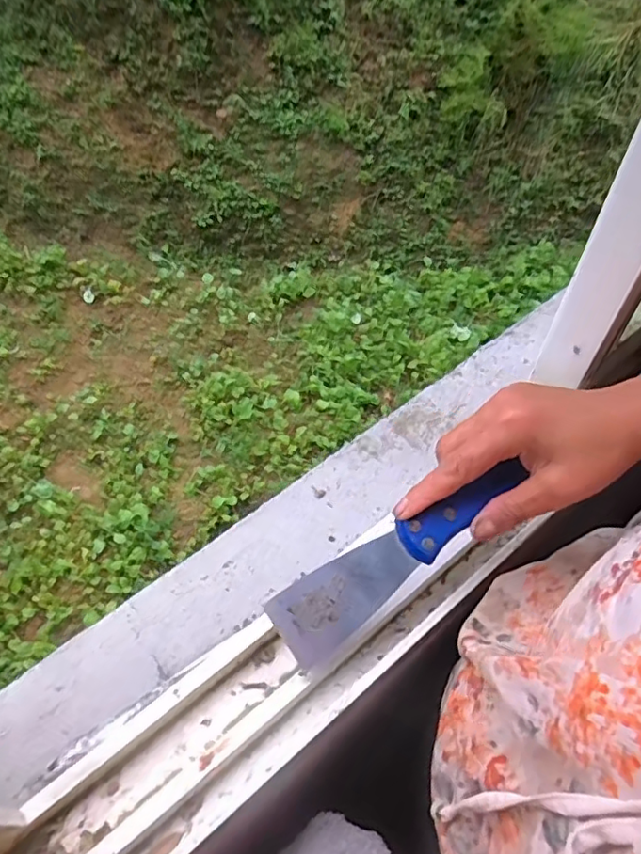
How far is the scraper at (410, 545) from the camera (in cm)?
36.6
